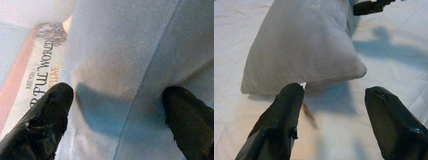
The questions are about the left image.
**Give the 3D distance separating point (x=110, y=122) and the grey fabric at (x=127, y=49).**
My estimate is 5.1 cm.

**Give me the depth of the grey fabric at (x=127, y=49).**
It's roughly 7.4 cm from the lens.

**Need depth of point (x=114, y=126) from the camera.**
Maybe 9.2 cm.

**Between point (x=114, y=126) and point (x=97, y=129), what's the distance?**
The distance is about 1.7 cm.

